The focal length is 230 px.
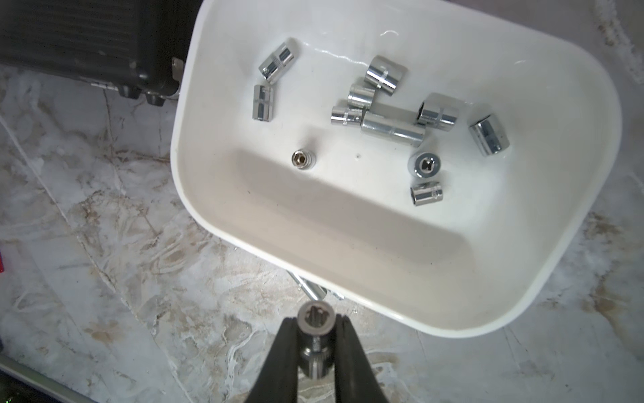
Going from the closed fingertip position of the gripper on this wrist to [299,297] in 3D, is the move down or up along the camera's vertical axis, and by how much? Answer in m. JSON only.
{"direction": "down", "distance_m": 0.041}

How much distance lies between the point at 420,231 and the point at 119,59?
10.18 inches

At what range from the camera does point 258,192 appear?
216 millimetres

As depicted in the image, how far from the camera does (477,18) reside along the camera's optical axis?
116 millimetres

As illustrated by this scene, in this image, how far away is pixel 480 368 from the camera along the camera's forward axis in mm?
209

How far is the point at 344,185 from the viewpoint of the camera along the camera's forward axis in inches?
7.98

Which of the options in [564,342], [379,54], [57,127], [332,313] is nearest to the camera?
[332,313]

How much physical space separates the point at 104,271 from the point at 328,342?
322 mm

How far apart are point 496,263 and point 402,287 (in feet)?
0.216

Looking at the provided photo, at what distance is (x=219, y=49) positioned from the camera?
0.155m

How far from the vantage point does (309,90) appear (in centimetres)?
19.5

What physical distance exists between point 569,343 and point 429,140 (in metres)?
0.202

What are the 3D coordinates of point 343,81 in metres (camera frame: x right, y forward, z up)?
(0.022, 0.189, 0.092)

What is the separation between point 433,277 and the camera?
0.622ft

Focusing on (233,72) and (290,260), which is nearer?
(290,260)

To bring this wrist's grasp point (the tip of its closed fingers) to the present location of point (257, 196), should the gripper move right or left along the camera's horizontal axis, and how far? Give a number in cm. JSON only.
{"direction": "left", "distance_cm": 5.8}

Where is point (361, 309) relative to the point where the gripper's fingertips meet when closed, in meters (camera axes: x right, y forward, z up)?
(0.043, 0.125, -0.048)

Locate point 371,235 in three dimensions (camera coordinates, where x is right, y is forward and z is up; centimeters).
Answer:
(4.9, 20.4, -3.0)

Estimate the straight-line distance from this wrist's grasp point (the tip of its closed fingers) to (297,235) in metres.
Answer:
0.098

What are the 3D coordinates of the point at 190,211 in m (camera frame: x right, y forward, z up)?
(-0.089, 0.159, -0.007)

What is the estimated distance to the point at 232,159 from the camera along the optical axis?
0.696ft

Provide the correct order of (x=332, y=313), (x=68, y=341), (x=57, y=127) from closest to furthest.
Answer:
(x=332, y=313) < (x=57, y=127) < (x=68, y=341)

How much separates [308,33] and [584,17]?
0.197 m

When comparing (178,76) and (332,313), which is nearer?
(332,313)

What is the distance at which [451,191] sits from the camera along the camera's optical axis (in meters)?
0.188

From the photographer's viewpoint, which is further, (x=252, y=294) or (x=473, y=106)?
(x=252, y=294)

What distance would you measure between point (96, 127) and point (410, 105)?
0.319 metres
